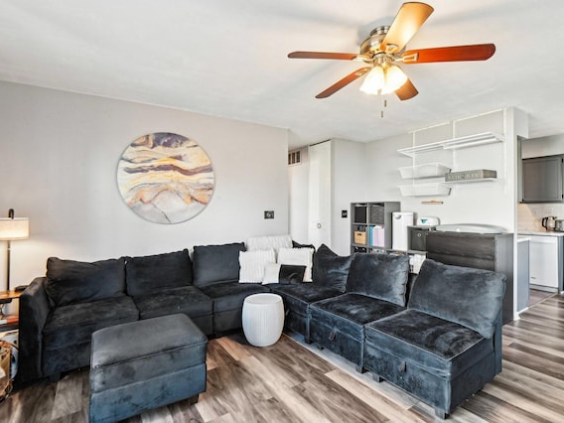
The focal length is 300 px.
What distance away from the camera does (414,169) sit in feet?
14.7

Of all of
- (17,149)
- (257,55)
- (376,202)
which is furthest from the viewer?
(376,202)

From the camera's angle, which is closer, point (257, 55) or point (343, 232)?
point (257, 55)

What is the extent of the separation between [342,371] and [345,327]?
359 mm

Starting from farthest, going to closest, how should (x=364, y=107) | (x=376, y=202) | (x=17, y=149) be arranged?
(x=376, y=202), (x=364, y=107), (x=17, y=149)

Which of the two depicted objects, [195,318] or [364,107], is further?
[364,107]

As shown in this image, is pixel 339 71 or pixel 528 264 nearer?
pixel 339 71

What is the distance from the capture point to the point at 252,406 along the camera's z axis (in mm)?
2098

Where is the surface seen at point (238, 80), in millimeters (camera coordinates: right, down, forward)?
(-414, -1254, 2928)

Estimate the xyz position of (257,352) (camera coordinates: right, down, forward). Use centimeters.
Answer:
(-23, 133, 288)

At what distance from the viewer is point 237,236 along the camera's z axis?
14.0ft

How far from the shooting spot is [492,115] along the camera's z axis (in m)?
3.78

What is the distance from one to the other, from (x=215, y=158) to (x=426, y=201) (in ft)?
10.6

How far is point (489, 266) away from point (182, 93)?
390cm

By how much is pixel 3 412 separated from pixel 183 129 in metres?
3.05

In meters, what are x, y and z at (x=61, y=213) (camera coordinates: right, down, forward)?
(-2.28, 0.03, 3.17)

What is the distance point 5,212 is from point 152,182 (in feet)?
4.43

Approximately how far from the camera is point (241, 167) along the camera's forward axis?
14.1 feet

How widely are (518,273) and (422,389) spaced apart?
108 inches

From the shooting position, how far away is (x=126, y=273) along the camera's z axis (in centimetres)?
326

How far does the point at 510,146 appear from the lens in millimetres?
3615

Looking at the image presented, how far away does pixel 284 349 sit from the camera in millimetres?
2937

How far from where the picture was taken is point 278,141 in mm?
4645
